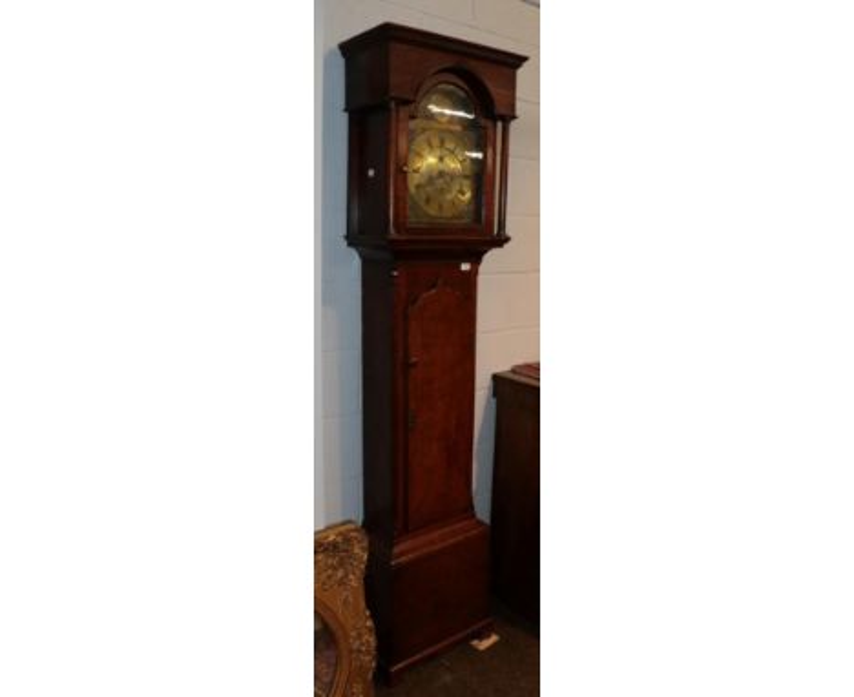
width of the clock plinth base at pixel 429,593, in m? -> 0.4m.
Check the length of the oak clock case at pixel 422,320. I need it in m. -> 2.0m.
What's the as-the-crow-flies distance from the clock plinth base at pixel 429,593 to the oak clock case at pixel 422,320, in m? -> 0.9m.
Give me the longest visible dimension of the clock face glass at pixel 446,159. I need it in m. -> 0.4m.
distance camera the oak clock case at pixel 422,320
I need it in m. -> 3.4m.
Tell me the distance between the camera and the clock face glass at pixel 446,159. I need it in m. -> 3.4m.
